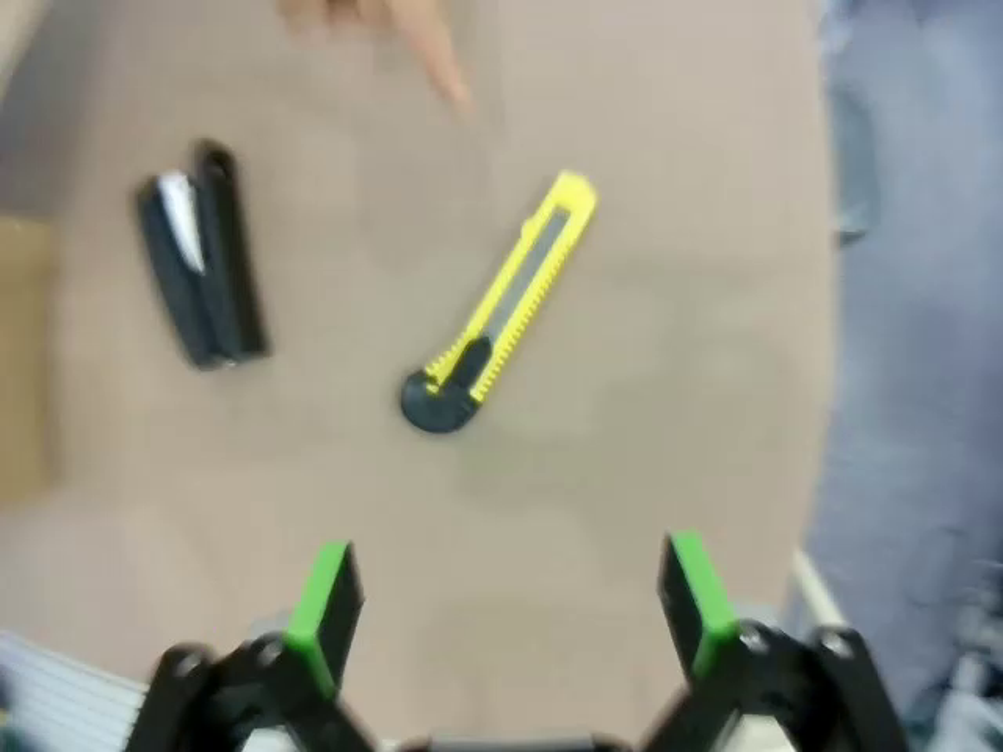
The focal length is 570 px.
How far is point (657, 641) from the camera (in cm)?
30.2
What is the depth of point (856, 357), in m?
1.17
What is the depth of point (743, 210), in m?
0.28
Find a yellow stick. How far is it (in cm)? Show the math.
Location: (502, 306)
Endpoints: (417, 427), (595, 190)
Size in pixels = √((595 − 417)² + (427 − 190)²) = 296 px
Physical size ≈ 14.7 cm
Depth = focal length × physical size / size in pixels = 570 × 14.7 / 296 = 28.3 cm
